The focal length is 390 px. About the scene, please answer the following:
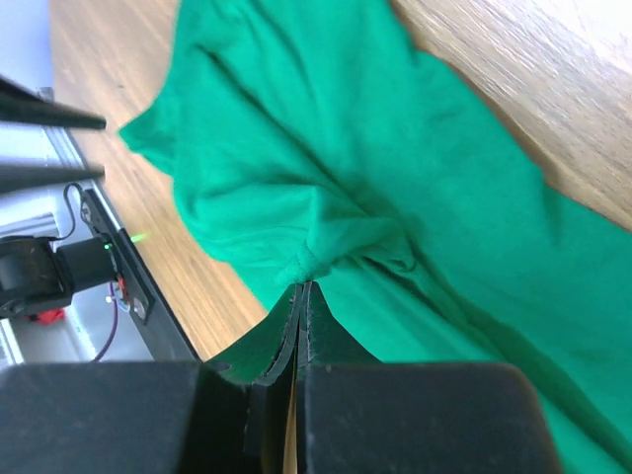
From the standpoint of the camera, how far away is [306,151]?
0.657 feet

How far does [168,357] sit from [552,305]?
0.468 m

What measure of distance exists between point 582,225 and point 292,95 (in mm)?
140

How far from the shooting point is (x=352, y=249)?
0.580 feet

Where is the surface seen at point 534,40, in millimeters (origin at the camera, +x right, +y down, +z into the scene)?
(70, -64, 124)

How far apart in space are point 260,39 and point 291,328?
167 millimetres

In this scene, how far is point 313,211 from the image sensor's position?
0.179m

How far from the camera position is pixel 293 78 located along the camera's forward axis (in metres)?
0.194

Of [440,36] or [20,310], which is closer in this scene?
[440,36]

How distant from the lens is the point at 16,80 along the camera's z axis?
0.561 metres

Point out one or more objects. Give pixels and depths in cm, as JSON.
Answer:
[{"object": "green t-shirt", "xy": [416, 178], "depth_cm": 16.3}]

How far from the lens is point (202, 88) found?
0.783ft

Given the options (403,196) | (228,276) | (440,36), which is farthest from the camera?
(228,276)

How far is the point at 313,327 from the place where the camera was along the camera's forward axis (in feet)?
0.323

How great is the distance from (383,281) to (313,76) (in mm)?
101

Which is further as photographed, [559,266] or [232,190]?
[232,190]

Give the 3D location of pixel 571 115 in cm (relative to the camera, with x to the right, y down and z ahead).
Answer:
(8.0, -4.0, 12.3)

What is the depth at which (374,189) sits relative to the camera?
0.178m
